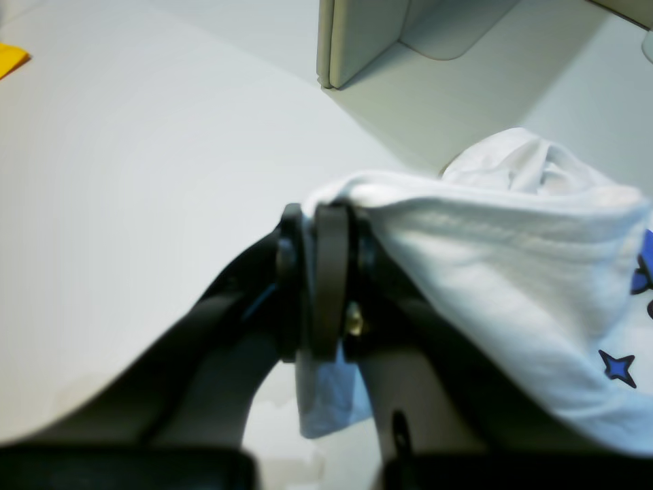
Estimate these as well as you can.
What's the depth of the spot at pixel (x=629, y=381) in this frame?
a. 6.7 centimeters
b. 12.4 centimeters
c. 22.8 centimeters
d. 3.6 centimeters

c

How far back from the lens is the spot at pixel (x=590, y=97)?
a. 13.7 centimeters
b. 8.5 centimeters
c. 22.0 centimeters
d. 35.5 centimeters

d

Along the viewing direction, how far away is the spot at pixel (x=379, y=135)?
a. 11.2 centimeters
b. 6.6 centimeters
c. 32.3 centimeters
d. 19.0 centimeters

c

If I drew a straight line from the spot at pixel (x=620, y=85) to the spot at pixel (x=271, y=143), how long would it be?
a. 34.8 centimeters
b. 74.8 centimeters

a

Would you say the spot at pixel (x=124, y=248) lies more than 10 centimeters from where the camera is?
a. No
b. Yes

b

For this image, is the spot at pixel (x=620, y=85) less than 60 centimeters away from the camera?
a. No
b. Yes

b

